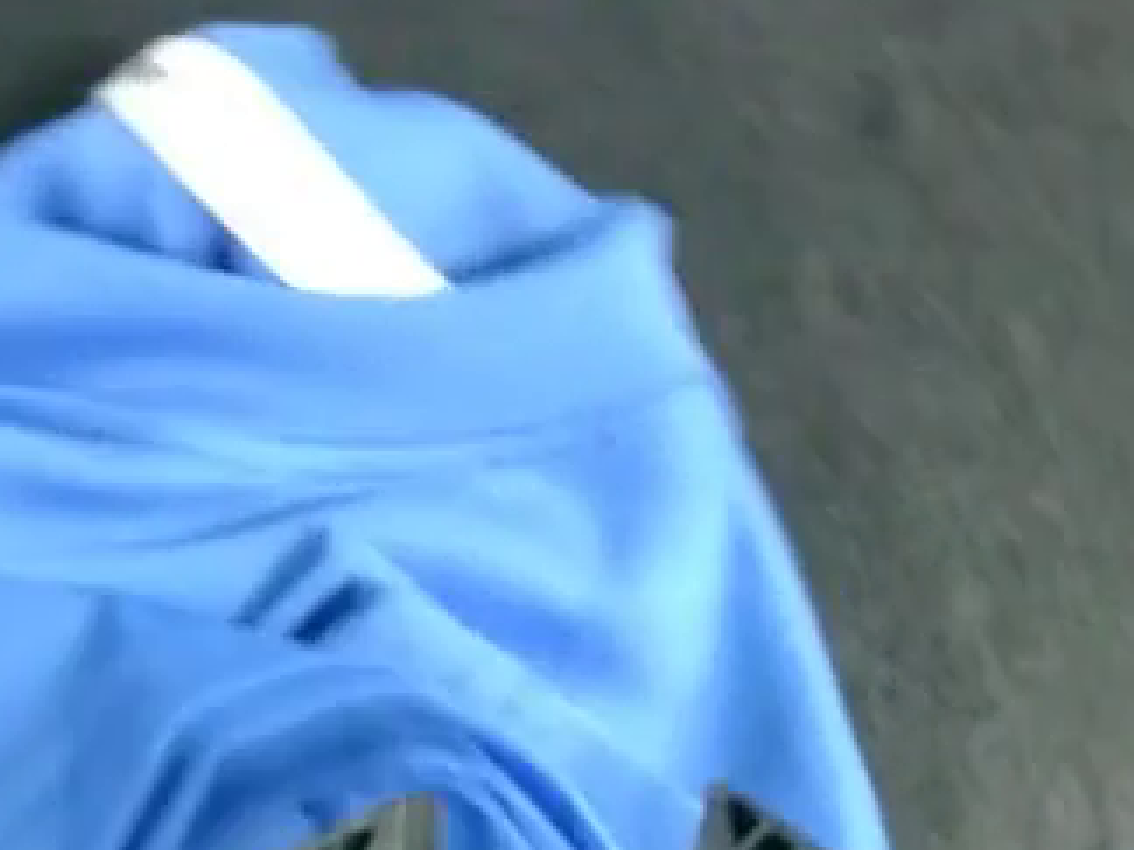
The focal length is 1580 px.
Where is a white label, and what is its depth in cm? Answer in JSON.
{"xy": [274, 162], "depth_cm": 18.0}
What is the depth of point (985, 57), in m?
0.192
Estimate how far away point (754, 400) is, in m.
0.180
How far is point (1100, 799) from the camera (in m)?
0.169
